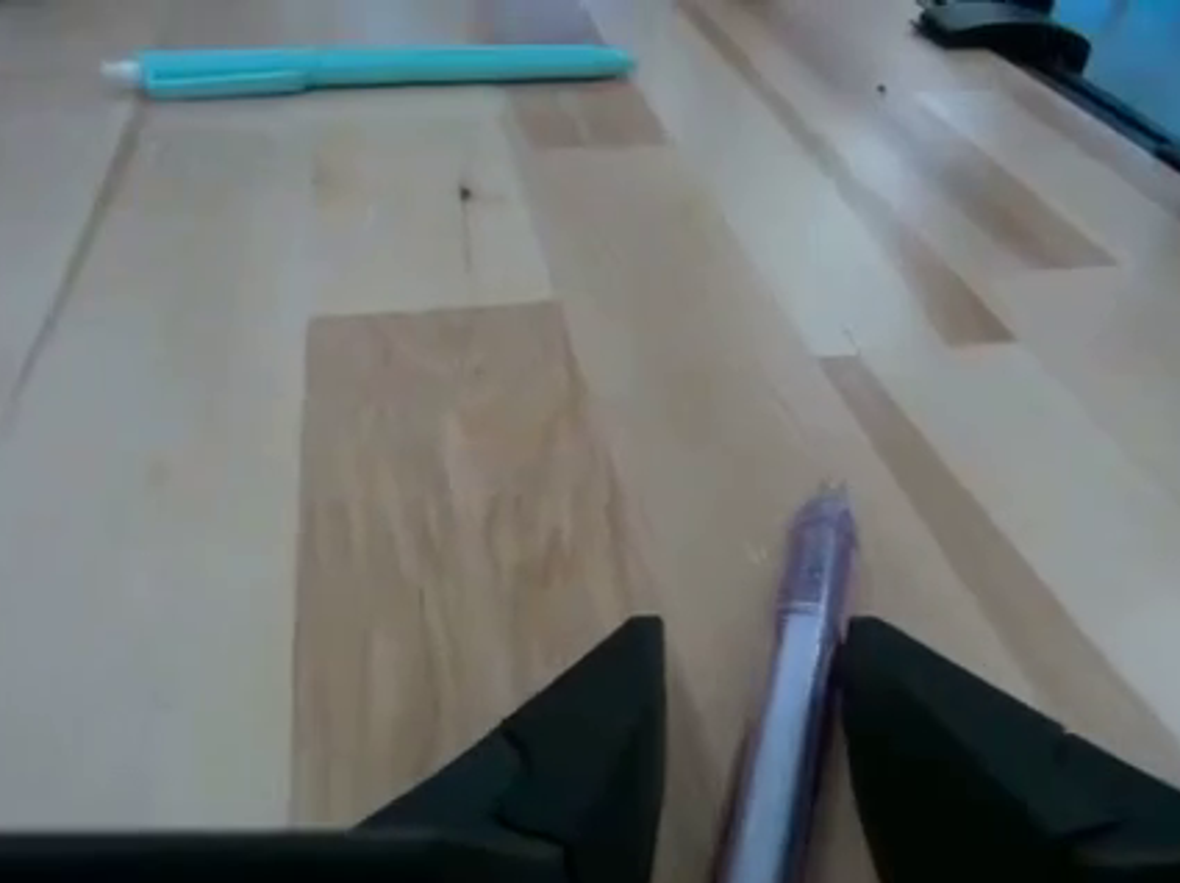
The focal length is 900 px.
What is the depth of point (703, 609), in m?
0.123
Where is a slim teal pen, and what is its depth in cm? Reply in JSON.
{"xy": [192, 73], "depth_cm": 22.4}
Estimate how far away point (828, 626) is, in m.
0.118
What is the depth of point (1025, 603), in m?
0.127
